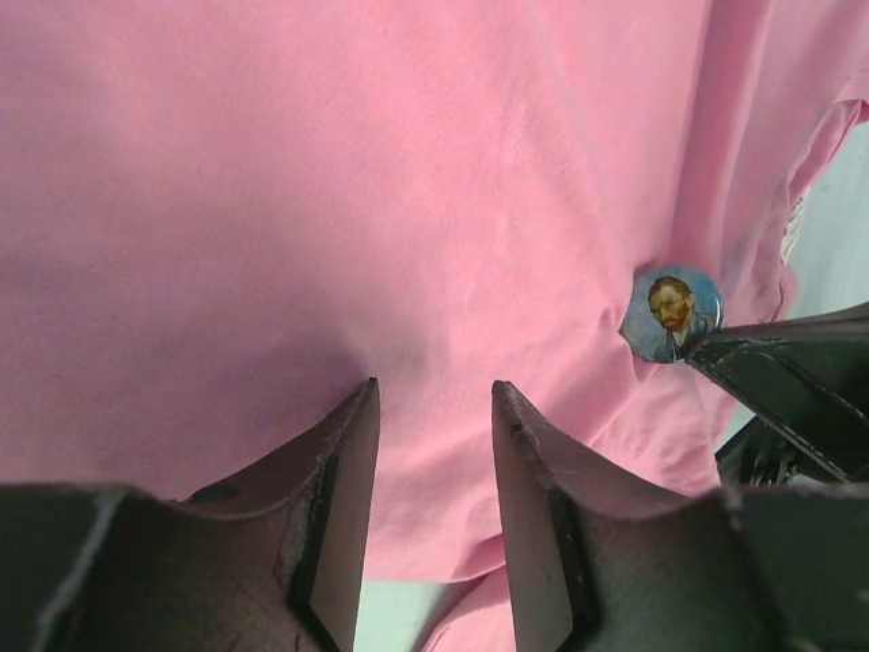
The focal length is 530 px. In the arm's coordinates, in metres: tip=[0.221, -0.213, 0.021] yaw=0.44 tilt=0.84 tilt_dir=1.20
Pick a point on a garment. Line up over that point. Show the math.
Garment: pixel (273, 203)
Spot straight below the gripper: (410, 381)
Error right in the image ≈ -0.036 m
Error up in the image ≈ 0.055 m
Image right, in the arm's axes = (cos(yaw), sin(yaw)) = (cos(0.44), sin(0.44)) = (0.905, 0.426)
Image up, in the arm's axes = (-sin(yaw), cos(yaw)) = (-0.426, 0.905)
Move = error right × image right + error up × image up = -0.036 × (0.905, 0.426) + 0.055 × (-0.426, 0.905) = (-0.056, 0.034) m
Target = tip + move = (0.221, -0.213) + (-0.056, 0.034) = (0.165, -0.179) m
Length of the move = √((-0.056)² + 0.034²) = 0.066 m
Lined up to begin with (within 0.02 m)? 0.066 ≥ 0.02, so no
